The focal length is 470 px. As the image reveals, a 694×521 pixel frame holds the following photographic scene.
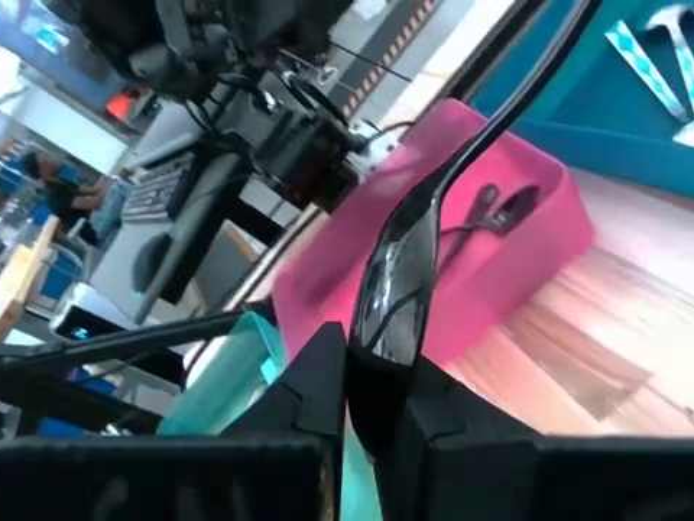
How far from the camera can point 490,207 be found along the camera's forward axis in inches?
16.53

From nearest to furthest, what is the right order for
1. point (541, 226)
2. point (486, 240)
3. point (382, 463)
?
point (382, 463) → point (541, 226) → point (486, 240)

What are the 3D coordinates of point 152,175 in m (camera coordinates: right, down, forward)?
(-0.471, -0.205, 1.097)

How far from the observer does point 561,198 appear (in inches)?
12.23

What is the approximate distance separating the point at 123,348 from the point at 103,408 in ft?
0.28

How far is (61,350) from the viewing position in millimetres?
448

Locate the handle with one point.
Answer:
(498, 117)

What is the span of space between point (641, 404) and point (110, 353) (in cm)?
44.7

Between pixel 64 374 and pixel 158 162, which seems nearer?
pixel 64 374

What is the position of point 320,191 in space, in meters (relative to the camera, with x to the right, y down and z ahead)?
(-0.029, -0.071, 0.485)

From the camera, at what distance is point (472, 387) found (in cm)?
34.6

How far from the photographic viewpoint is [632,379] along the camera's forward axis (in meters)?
0.28

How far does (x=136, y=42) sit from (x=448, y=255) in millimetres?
317

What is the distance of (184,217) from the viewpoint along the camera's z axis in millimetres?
853

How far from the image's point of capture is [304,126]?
17.56 inches

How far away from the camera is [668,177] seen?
0.997 ft

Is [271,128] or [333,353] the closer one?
[333,353]
